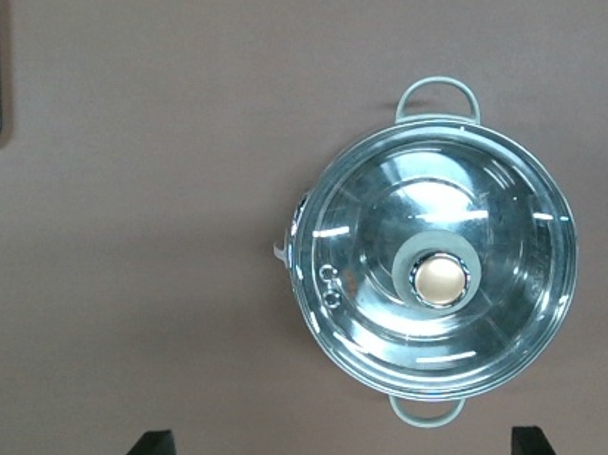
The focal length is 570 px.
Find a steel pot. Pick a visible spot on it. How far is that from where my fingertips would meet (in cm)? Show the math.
Where the fingertips would meet: at (344, 438), depth ≈ 16.4 cm
Steel pot: at (429, 249), depth ≈ 43.8 cm
Ahead = object depth - fingertip depth = 43.8 - 16.4 = 27.4 cm
Right of the fingertips ≈ 4.7 cm
Down from the fingertips ≈ -4.5 cm
Total distance = √(ahead² + right² + down²) = √(27.4² + 4.7² + (-4.5)²) = 28.2 cm
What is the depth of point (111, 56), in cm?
58.4
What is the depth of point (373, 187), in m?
0.554
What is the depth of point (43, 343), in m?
0.630
